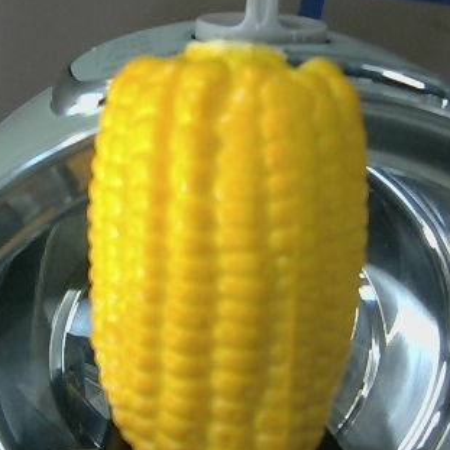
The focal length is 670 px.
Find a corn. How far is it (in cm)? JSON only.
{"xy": [227, 210], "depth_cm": 10.7}
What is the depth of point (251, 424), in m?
0.115
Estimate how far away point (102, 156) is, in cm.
12.0
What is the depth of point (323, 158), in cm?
11.1
